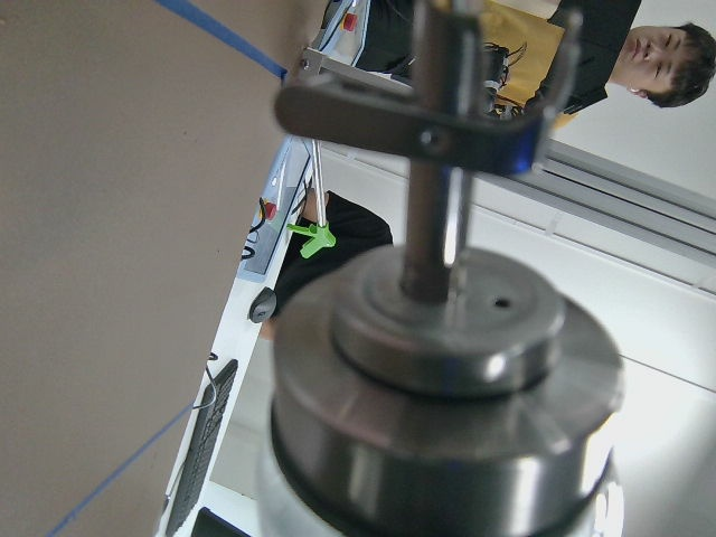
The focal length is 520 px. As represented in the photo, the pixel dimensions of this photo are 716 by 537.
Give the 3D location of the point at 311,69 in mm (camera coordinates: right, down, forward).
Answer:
(-49, -201, 527)

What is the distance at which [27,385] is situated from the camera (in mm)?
299

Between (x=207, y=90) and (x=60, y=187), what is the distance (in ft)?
0.480

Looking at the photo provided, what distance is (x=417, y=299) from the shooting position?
5.68 inches

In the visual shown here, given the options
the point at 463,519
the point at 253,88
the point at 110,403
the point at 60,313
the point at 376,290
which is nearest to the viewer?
the point at 463,519

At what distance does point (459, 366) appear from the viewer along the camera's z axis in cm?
12.3

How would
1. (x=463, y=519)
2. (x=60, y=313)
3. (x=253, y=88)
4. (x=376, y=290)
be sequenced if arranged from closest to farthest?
1. (x=463, y=519)
2. (x=376, y=290)
3. (x=60, y=313)
4. (x=253, y=88)

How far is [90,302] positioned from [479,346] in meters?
0.286

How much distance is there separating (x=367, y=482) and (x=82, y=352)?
11.36 inches

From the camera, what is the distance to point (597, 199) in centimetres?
51.3

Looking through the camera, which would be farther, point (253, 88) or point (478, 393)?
point (253, 88)

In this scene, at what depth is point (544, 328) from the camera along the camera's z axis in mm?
134

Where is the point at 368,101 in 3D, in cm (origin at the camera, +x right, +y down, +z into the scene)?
(0.2, -4.3, 13.4)

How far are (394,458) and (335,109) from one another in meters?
0.089

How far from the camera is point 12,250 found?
0.247m

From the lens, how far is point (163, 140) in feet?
1.124

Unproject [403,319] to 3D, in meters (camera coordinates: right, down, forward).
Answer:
(0.011, 0.014, 0.135)

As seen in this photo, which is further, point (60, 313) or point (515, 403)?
point (60, 313)

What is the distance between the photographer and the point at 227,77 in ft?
1.301

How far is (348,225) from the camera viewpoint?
1535mm

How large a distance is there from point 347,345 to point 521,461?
0.165ft

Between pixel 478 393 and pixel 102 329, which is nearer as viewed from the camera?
pixel 478 393
